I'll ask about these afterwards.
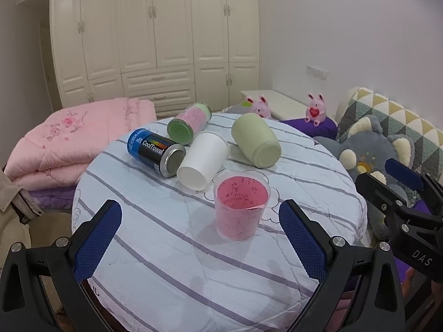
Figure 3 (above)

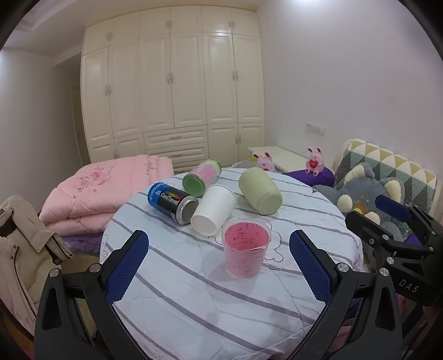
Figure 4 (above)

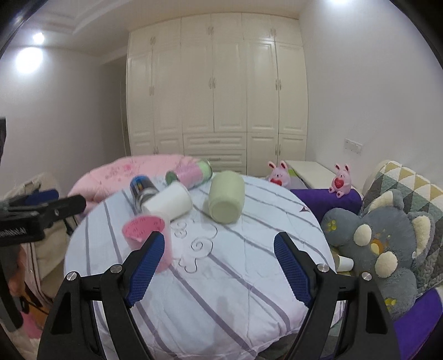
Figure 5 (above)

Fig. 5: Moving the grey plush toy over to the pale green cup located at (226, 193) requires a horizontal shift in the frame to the left.
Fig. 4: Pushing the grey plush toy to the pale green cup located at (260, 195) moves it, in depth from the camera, closer
